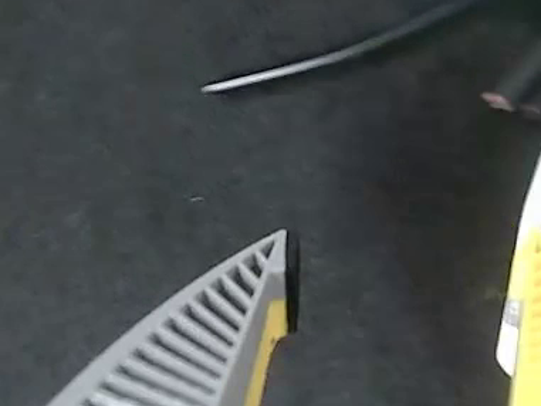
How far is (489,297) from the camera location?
0.141 meters

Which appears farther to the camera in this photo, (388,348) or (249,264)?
(388,348)

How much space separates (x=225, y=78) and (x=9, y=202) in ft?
0.219

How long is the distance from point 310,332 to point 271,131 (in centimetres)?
4.8

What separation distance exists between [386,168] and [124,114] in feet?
0.219

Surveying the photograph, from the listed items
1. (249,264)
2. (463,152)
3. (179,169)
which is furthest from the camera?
(179,169)

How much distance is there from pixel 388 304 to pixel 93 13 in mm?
101

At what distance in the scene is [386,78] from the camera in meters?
0.143

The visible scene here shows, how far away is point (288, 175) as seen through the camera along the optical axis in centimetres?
15.2

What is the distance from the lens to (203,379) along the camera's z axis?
93mm

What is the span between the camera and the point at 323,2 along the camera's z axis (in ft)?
0.478

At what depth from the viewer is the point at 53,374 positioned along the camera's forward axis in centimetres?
17.6

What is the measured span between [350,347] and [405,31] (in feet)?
0.240

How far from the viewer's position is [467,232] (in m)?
0.141

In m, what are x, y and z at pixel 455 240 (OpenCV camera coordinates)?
(0.041, 0.008, 0.142)

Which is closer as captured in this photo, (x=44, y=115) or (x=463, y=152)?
(x=463, y=152)

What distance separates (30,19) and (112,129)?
3.6 cm

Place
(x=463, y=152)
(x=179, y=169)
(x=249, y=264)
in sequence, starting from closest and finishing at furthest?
(x=249, y=264) → (x=463, y=152) → (x=179, y=169)

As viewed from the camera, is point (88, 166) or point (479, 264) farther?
point (88, 166)

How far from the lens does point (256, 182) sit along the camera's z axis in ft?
0.507

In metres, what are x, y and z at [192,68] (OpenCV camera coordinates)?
(-0.019, -0.033, 0.156)

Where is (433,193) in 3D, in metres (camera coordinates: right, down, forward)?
(0.037, -0.002, 0.142)

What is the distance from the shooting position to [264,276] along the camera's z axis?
0.111m
